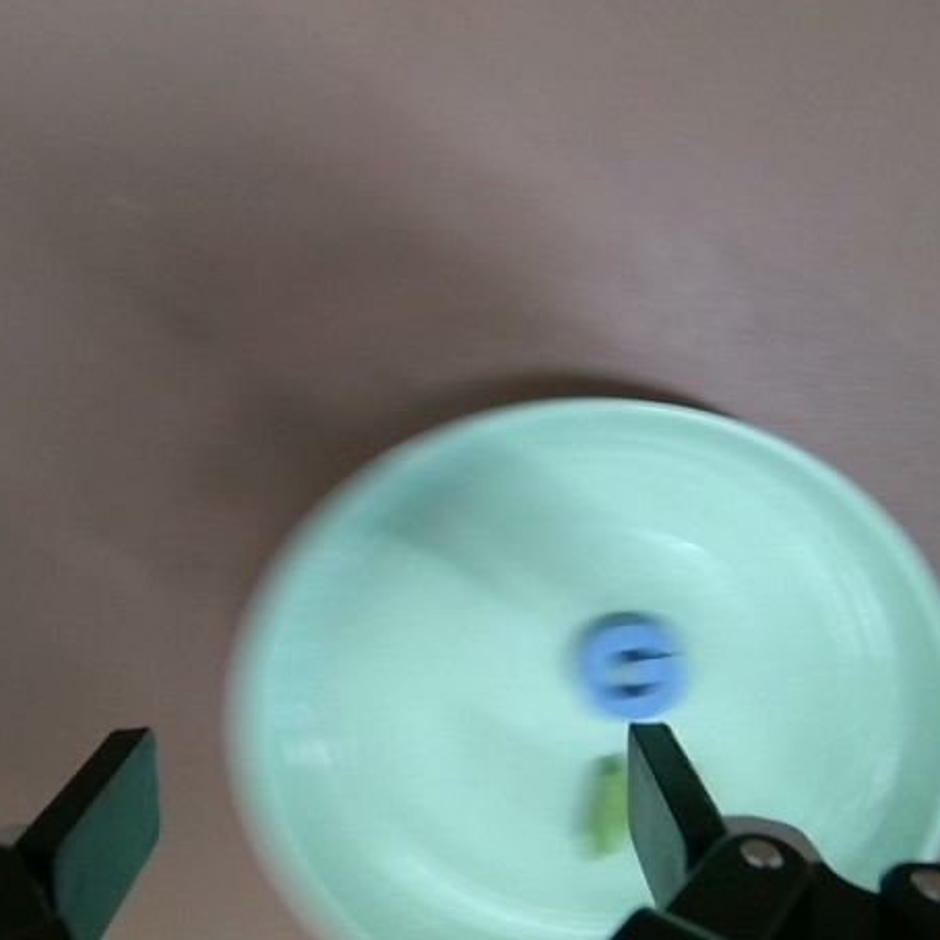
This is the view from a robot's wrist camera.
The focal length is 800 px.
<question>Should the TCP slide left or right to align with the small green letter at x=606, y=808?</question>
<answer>right</answer>
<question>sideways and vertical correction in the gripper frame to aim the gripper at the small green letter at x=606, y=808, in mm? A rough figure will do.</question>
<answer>right: 60 and down: 57</answer>
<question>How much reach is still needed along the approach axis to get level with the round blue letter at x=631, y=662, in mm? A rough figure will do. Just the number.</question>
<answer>65</answer>
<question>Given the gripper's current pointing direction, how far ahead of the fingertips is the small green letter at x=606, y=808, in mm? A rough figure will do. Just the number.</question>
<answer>68</answer>
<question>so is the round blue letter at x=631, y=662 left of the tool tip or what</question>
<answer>No</answer>
